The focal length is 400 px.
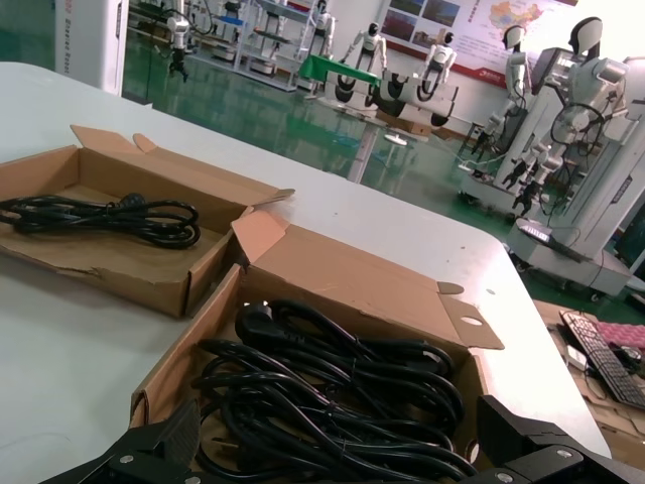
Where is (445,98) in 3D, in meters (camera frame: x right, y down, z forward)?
(0.505, -0.606, 1.631)

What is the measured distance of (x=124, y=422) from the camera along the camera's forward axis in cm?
26.6

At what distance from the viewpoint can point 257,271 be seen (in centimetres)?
38.5

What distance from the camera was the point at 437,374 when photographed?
0.33m

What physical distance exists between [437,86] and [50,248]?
5.055 ft

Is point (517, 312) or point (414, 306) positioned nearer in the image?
point (414, 306)

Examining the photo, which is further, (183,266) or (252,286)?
(183,266)

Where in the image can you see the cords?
(333, 394)

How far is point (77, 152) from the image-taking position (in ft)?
1.63

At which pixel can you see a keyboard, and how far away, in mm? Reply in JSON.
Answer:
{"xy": [605, 353], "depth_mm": 1224}

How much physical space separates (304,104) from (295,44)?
0.71 metres

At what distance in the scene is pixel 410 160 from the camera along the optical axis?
390.6 cm

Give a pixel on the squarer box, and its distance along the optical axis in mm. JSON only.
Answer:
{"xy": [192, 292], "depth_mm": 363}

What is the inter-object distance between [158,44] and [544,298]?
4494 mm

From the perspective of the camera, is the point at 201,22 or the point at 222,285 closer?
the point at 222,285

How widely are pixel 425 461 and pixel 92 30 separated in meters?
2.29

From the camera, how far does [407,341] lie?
0.35 m

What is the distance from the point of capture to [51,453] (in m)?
0.24

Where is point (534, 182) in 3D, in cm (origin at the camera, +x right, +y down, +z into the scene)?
(101.8, -30.1, 189.9)

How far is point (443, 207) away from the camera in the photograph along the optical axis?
2.94 meters
